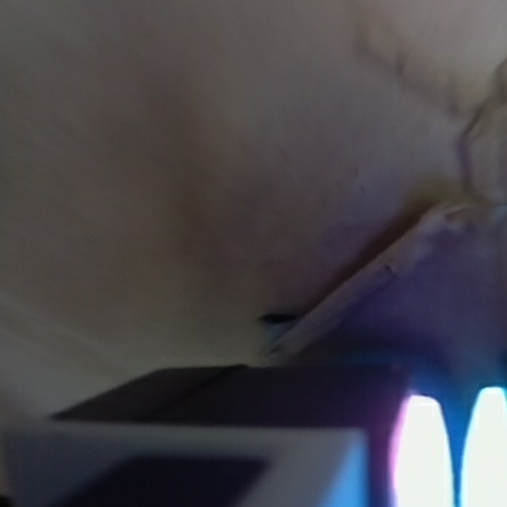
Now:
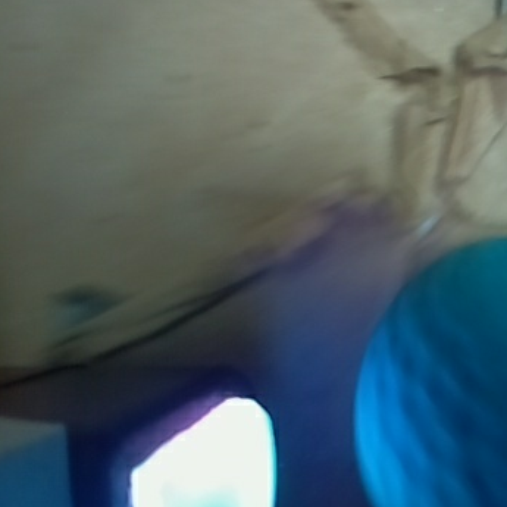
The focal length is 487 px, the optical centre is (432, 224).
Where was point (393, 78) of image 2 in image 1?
[449, 110]
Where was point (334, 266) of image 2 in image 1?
[436, 263]
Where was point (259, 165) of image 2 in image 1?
[363, 203]
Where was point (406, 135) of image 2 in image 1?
[471, 154]
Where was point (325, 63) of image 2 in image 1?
[395, 112]
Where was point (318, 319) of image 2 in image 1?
[432, 302]
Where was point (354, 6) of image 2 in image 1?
[408, 58]
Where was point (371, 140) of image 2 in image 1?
[444, 164]
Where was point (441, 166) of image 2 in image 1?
[503, 172]
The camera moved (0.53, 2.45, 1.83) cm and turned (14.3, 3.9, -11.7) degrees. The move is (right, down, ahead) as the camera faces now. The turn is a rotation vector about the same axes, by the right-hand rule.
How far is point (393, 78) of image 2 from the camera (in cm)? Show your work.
Match in image 1: (449, 110)
Lens distortion: small
Without the rotation = (449, 110) rotated by (-14.3, -3.9, 11.7) degrees = (426, 235)
Disparity in y = 235 - 78 = 157 px
Pixels from centre = 235 - 224 = 11 px
Depth = (focal length · move down - pixels from centre · move ahead) / disparity = (487 · 2.45 - 11 · 1.83) / 157 = (1193.15 - 20.13) / 157 = 1173.02 / 157 = 7.5 cm
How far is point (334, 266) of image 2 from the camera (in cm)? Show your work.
Match in image 1: (436, 263)
Lens distortion: small
Without the rotation = (436, 263) rotated by (-14.3, -3.9, 11.7) degrees = (381, 386)
Disparity in y = 386 - 266 = 120 px
Pixels from centre = 386 - 224 = 162 px
Depth = (focal length · move down - pixels from centre · move ahead) / disparity = (487 · 2.45 - 162 · 1.83) / 120 = (1193.15 - 296.46) / 120 = 896.69 / 120 = 7.5 cm
